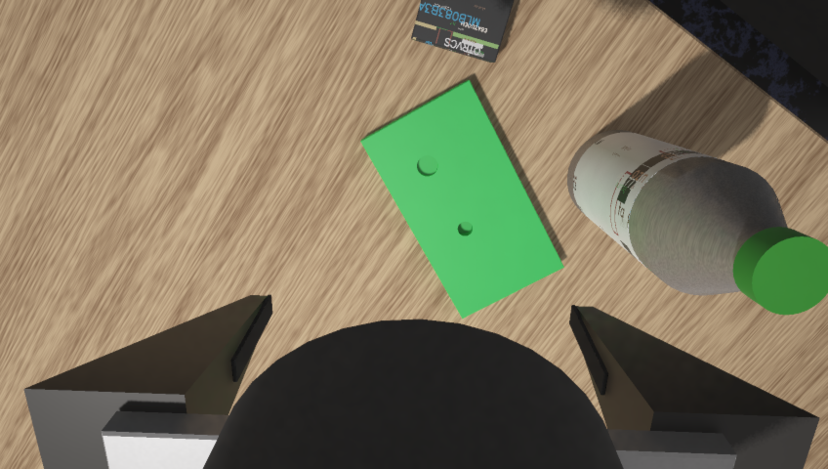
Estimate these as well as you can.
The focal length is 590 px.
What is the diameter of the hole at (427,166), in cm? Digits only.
1.4
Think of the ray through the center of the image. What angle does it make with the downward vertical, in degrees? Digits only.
16
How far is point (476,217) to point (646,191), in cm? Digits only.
13.6
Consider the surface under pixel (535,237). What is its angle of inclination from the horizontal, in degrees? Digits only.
0
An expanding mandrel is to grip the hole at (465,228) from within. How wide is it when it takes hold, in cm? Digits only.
1.0
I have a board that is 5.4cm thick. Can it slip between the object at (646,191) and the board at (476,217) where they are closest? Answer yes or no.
No.
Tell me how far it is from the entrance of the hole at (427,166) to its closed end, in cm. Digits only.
0.4
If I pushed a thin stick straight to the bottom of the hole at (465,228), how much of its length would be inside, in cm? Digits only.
0.6
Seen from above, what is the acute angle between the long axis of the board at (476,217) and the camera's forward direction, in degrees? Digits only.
27
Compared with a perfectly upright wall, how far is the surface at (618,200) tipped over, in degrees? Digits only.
0
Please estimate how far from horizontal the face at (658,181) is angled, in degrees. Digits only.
90
